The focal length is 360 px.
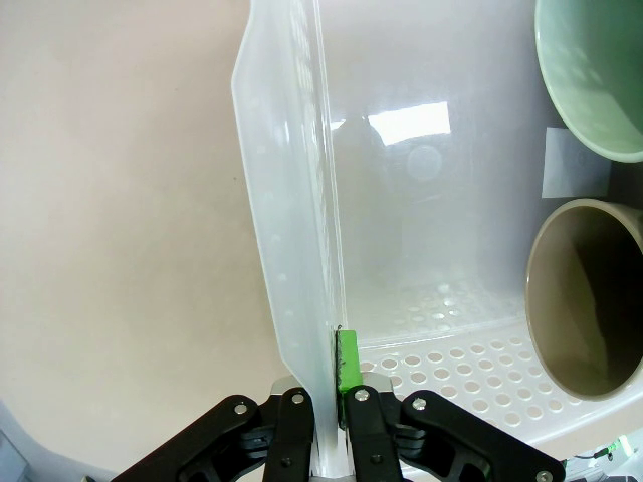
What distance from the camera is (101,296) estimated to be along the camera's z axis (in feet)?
0.784

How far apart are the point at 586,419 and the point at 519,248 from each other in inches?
4.72

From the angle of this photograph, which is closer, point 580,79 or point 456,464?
point 456,464

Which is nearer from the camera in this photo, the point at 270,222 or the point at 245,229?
the point at 270,222

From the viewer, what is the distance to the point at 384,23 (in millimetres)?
169

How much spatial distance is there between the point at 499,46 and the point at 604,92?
75mm

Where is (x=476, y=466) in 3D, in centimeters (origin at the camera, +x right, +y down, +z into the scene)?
(4.4, 5.9, 8.0)

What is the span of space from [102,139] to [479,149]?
0.228 meters

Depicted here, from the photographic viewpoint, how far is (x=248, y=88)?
7.7 centimetres

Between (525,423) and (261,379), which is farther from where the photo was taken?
(261,379)

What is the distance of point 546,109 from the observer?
0.182 metres

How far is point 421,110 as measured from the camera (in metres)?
0.186

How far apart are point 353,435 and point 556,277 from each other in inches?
6.71

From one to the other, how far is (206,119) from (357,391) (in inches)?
6.47

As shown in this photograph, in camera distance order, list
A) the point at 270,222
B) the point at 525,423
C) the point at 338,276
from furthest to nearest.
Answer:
1. the point at 338,276
2. the point at 525,423
3. the point at 270,222

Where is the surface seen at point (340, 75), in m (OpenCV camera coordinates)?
(0.014, -0.093, 0.181)

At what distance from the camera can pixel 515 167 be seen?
19.7cm

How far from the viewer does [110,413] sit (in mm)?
293

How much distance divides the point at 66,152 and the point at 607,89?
35.0 cm

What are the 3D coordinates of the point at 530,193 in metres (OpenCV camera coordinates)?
(0.138, -0.035, 0.202)

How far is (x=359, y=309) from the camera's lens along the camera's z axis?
233mm

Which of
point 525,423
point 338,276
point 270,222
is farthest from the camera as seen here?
point 338,276

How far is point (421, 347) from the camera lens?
0.229 metres
